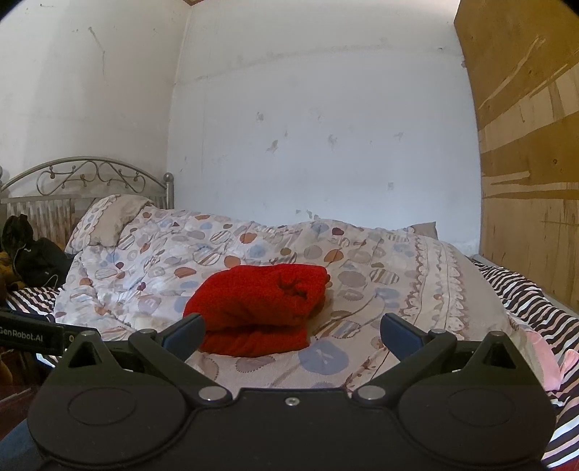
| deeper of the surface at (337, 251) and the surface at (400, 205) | surface at (400, 205) |
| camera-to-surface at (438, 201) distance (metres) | 1.45 |
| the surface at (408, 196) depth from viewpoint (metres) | 1.50 |
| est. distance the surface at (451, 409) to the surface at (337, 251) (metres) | 0.74 |
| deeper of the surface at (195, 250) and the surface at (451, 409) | surface at (195, 250) |
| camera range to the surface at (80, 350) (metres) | 0.06 |
